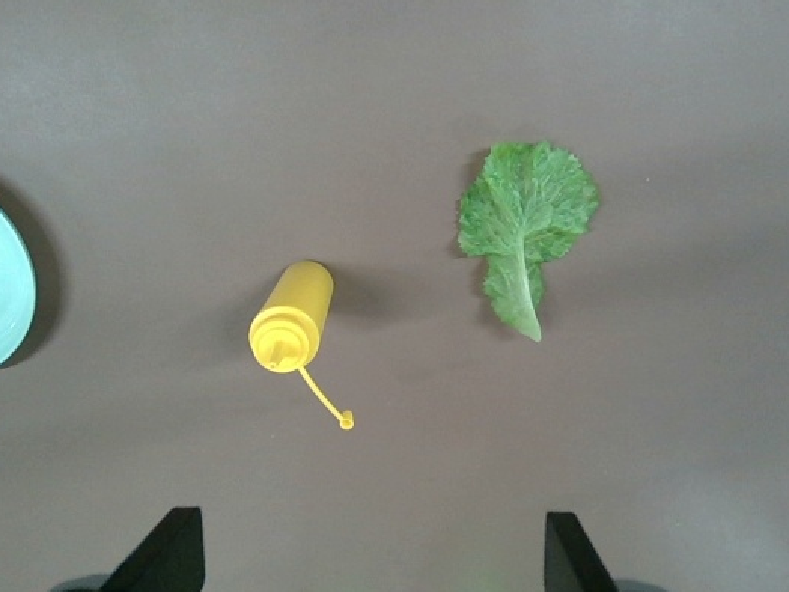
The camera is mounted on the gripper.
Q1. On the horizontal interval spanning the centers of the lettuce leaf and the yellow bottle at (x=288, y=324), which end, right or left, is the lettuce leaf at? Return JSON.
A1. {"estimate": "right"}

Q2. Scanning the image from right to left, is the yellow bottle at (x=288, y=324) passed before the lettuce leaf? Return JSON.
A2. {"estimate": "no"}

